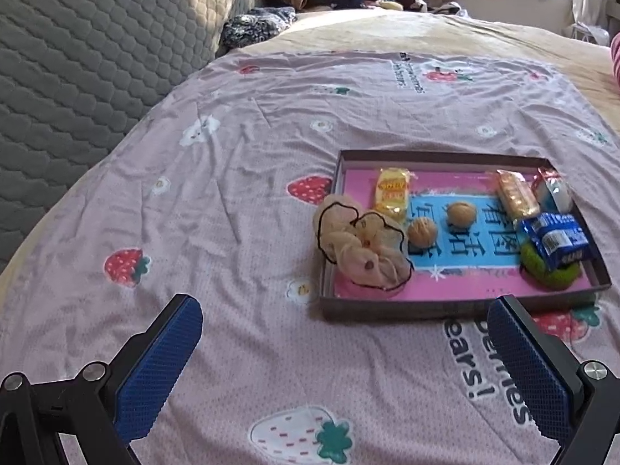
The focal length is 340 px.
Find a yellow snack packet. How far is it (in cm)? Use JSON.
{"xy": [391, 189], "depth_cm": 39.7}
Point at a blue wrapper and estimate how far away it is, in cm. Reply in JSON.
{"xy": [560, 242], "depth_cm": 30.0}
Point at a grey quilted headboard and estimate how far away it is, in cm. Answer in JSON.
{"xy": [123, 31], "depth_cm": 60.1}
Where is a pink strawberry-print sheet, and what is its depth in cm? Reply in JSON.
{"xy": [431, 444], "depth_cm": 20.4}
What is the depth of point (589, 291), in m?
0.271
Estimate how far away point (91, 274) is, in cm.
31.3
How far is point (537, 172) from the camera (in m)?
0.446
